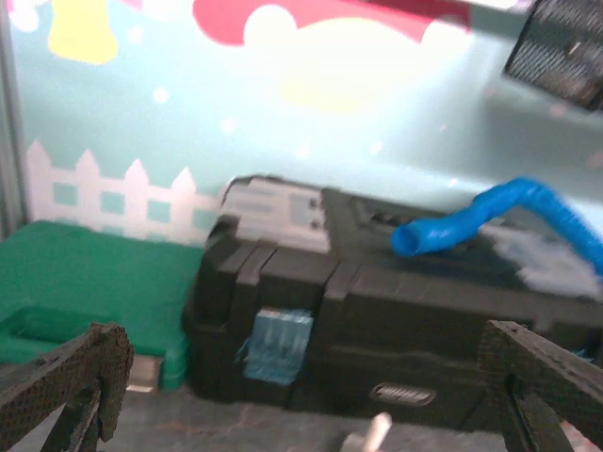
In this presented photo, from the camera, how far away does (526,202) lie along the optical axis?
419 mm

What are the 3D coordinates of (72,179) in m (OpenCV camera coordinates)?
(-0.299, -0.064, 0.463)

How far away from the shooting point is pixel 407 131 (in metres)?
0.462

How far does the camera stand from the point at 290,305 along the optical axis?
0.314 m

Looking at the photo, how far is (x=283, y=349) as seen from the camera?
12.77 inches

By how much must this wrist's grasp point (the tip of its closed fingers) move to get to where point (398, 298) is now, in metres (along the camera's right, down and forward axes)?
(0.075, 0.024, 0.210)

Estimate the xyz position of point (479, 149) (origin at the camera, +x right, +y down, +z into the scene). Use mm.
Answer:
(224, -105, 475)

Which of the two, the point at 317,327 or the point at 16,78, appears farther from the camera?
the point at 16,78

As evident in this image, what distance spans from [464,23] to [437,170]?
173 millimetres

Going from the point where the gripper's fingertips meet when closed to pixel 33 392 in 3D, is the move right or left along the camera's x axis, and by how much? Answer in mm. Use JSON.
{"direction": "left", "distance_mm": 50}

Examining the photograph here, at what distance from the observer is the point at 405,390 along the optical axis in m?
0.358

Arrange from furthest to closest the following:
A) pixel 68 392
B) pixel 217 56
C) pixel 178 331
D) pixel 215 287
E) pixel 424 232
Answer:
1. pixel 217 56
2. pixel 178 331
3. pixel 424 232
4. pixel 215 287
5. pixel 68 392

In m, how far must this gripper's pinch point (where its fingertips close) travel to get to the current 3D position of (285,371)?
0.261

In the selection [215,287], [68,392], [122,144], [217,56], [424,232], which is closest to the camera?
[68,392]

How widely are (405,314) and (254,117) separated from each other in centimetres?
28.5

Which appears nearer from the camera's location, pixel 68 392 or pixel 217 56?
pixel 68 392

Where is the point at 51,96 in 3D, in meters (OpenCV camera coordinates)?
(-0.292, -0.153, 0.415)

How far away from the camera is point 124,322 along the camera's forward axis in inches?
14.55

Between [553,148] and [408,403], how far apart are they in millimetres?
376

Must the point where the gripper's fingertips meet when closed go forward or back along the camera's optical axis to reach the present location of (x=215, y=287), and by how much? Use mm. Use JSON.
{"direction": "forward", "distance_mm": 207}

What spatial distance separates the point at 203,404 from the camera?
368mm

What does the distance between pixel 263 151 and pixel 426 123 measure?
0.207m

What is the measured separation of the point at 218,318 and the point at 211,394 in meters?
0.105

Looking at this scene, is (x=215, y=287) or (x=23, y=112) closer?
(x=215, y=287)

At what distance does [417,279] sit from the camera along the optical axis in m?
0.322

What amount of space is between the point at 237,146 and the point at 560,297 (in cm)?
38.1

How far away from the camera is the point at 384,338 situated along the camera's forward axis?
0.327 meters
